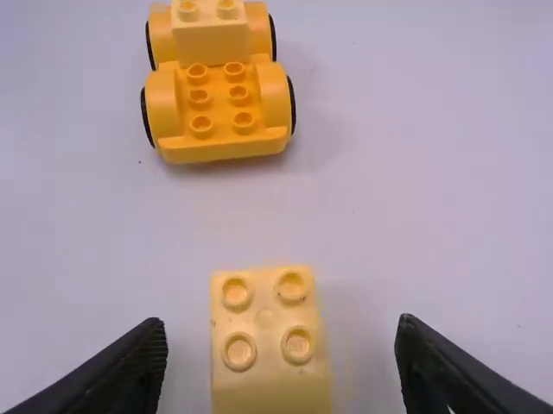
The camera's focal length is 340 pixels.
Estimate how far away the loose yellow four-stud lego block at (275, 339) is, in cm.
9.3
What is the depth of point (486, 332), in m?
0.118
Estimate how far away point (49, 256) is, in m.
0.126
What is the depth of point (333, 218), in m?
0.139
